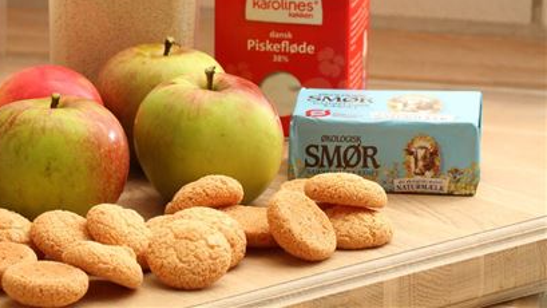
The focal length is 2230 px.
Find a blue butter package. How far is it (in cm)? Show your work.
Location: (389, 138)
Endpoints: (290, 130), (479, 145)
Size in pixels = sqrt((479 - 290)^2 + (145 - 130)^2) = 190 px
Real size: about 10.2 cm
Depth = focal length * real size / size in pixels = 2230 * 10.2 / 190 = 119.7 cm
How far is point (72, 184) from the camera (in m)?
1.147
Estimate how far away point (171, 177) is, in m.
1.189
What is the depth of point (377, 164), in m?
1.204
